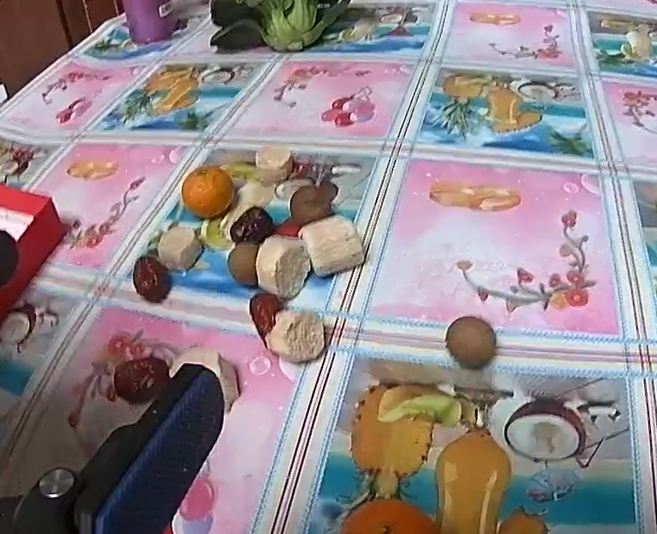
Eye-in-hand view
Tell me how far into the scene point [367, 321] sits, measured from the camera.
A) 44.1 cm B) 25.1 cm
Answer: B) 25.1 cm
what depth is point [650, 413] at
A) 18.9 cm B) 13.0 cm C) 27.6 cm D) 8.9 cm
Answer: A) 18.9 cm
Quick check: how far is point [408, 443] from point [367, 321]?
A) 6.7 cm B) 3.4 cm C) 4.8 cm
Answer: A) 6.7 cm
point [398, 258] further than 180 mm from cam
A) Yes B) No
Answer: A) Yes
